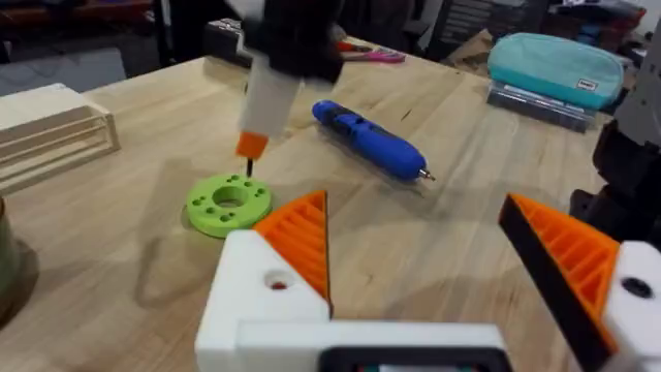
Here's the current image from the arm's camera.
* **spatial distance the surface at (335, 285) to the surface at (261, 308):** 26.0 cm.
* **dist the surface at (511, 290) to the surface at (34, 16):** 146.3 cm.
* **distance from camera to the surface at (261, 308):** 10.0 cm.
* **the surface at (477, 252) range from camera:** 41.4 cm.
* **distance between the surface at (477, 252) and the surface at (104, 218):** 39.4 cm.
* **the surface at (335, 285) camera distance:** 35.3 cm.
